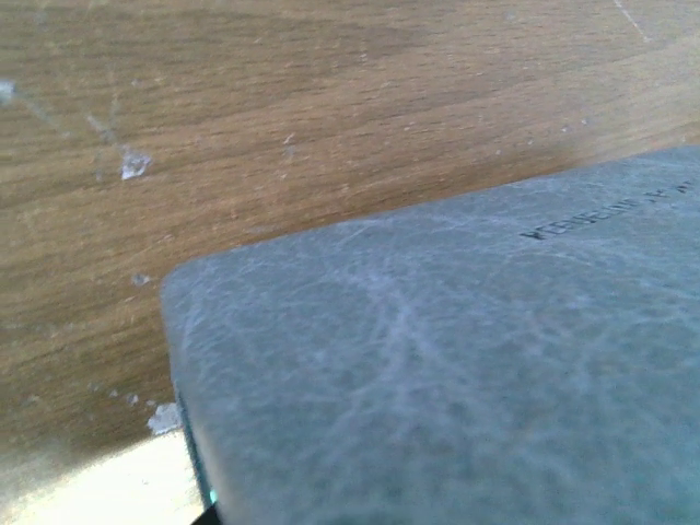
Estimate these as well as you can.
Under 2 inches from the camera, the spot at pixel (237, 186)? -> no
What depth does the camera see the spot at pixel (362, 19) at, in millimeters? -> 96 millimeters
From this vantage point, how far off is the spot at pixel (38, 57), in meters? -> 0.071 meters
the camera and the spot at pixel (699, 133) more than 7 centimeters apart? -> yes
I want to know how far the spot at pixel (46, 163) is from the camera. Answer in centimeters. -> 7.4 centimeters
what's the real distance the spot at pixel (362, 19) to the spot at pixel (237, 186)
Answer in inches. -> 1.9 inches
